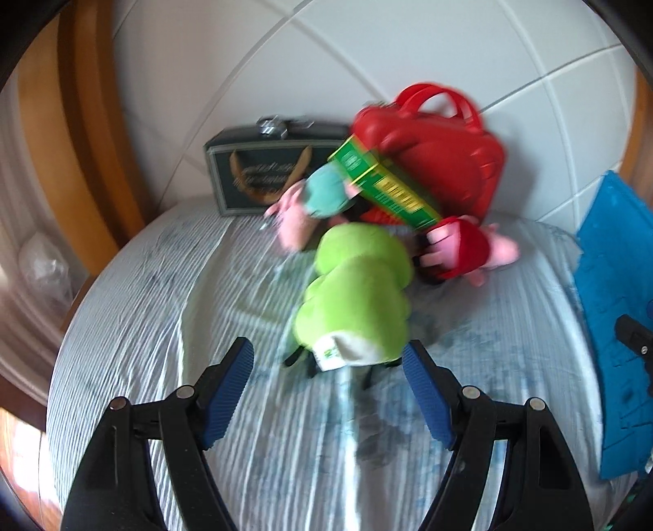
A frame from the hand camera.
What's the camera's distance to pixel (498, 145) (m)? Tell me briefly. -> In this image, the depth of pixel (498, 145) is roughly 0.328 m.
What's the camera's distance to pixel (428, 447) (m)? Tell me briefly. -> In this image, the depth of pixel (428, 447) is roughly 0.230 m.
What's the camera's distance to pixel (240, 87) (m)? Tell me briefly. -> In this image, the depth of pixel (240, 87) is roughly 0.398 m.
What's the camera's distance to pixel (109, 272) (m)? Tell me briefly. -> In this image, the depth of pixel (109, 272) is roughly 0.411 m.
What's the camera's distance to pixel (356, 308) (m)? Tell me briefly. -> In this image, the depth of pixel (356, 308) is roughly 0.251 m.
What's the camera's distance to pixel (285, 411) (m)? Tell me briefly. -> In this image, the depth of pixel (285, 411) is roughly 0.265 m.
